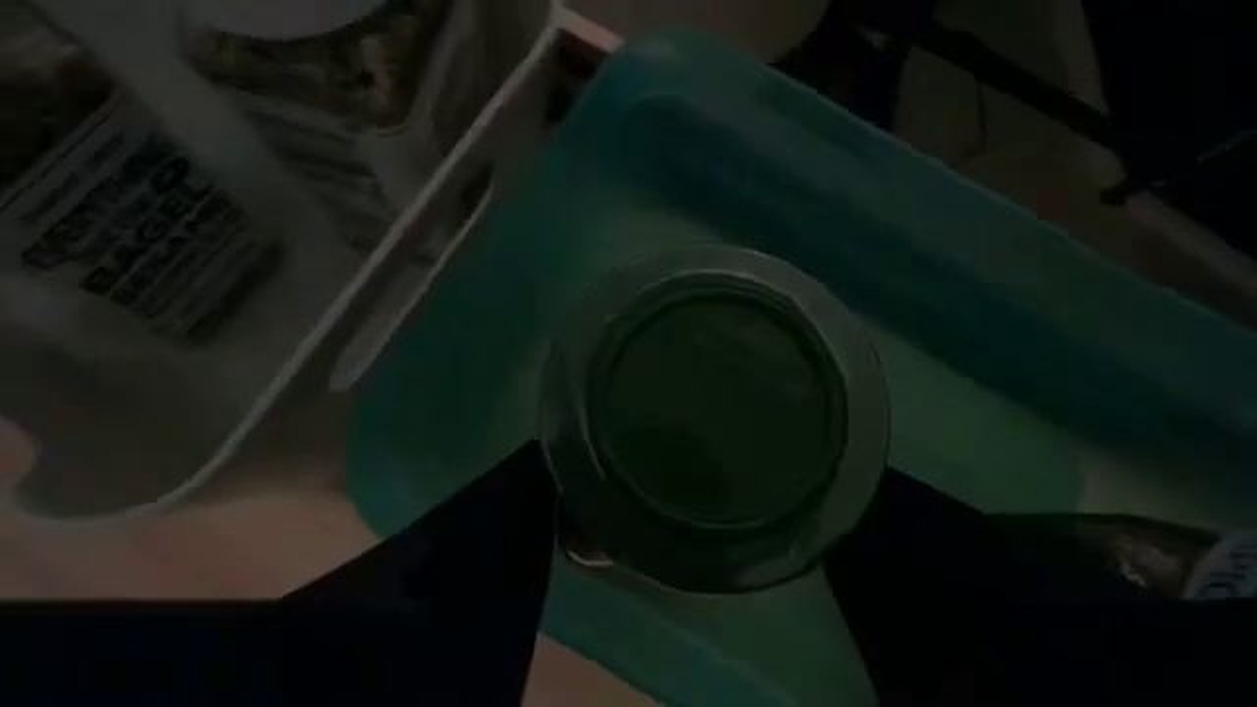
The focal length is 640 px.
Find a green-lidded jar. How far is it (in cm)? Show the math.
Pixel: (717, 415)
Endpoints: (660, 255), (770, 584)
Size in pixels = √((770 − 660)² + (584 − 255)²) = 347 px
Actual size ≈ 4.4 cm
Distance = focal length × actual size / size in pixels = 640 × 4.4 / 347 = 8.1 cm
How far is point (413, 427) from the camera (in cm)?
12.8
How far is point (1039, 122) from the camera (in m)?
1.26
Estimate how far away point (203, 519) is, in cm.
17.2
